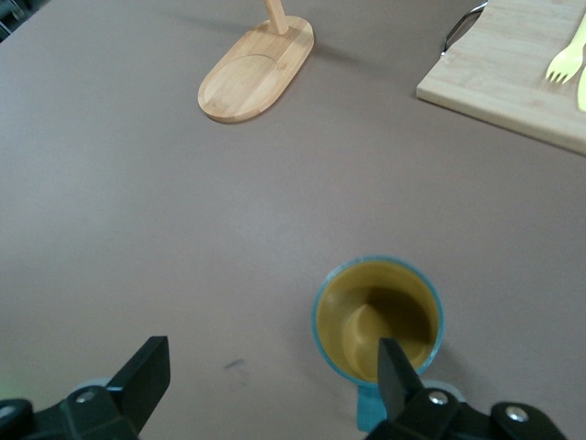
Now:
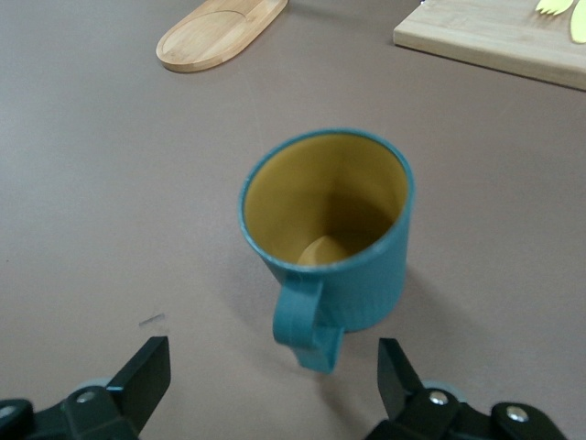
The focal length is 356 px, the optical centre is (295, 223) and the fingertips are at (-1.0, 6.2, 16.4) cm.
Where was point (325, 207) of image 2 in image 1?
[368, 290]
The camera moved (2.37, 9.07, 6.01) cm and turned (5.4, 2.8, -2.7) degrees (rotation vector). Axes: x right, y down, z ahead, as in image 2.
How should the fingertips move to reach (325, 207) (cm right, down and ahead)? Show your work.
In image 1: (368, 290)
Lens distortion: small
Without the rotation = (368, 290) rotated by (-5.4, -2.8, 2.7) degrees = (347, 328)
Parallax in y = 328 - 207 = 121 px
Pixels from centre = 328 - 223 = 105 px
Depth = (focal length * move down - pixels from centre * move ahead) / parallax = (356 * 9.07 - 105 * 6.01) / 121 = (3228.92 - 631.05) / 121 = 2597.87 / 121 = 21.5 cm
Right of the camera = (x - centre x) * depth / focal length = (325 - 295) * 21.5 / 356 = 1.8 cm
Down from the camera = (y - centre y) * depth / focal length = (207 - 223) * 21.5 / 356 = -1.0 cm
Offset = (right, down, depth) - fingertips = (1.8, -1.0, 21.5) - (-1.0, 6.2, 16.4) = (2.8, -7.2, 5.1) cm
Would closing now pinch that exact spot? no
